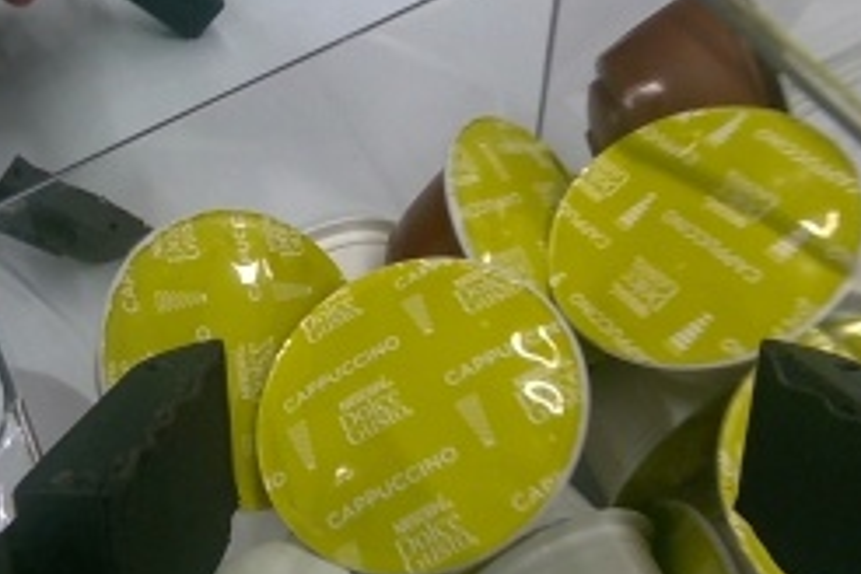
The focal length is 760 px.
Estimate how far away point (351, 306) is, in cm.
12.8
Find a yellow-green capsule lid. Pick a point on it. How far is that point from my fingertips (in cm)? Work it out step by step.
Where the fingertips would meet: pixel (482, 386), depth ≈ 11.2 cm
Yellow-green capsule lid: pixel (425, 400), depth ≈ 11.6 cm
Forward = object depth - fingertip depth = 11.6 - 11.2 = 0.4 cm
Right of the fingertips ≈ -0.8 cm
Down from the fingertips ≈ 0.2 cm
Straight-line distance = √(forward² + right² + down²) = √(0.4² + (-0.8)² + 0.2²) = 0.9 cm
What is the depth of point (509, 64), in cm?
15.8
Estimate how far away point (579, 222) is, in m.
0.143
